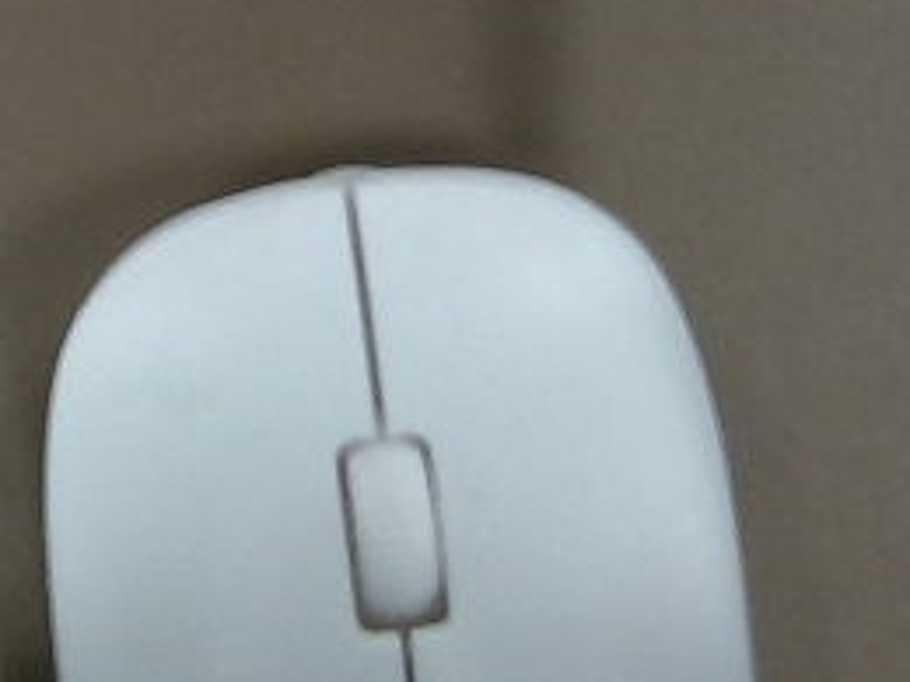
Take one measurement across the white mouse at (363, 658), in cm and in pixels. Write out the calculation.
Actual size ≈ 5.7 cm
Opposite edges: (60, 679), (748, 633)
Size in pixels = √((748 − 60)² + (679 − 633)²) = 690 px
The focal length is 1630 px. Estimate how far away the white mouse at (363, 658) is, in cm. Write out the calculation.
Depth = focal length × actual size ÷ size in pixels = 1630 × 5.7 ÷ 690 = 13.5 cm
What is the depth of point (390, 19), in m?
0.142
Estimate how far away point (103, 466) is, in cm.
13.2
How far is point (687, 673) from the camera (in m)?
0.135
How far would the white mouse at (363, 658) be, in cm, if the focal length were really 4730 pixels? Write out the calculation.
Depth = focal length × actual size ÷ size in pixels = 4730 × 5.7 ÷ 690 = 39.1 cm
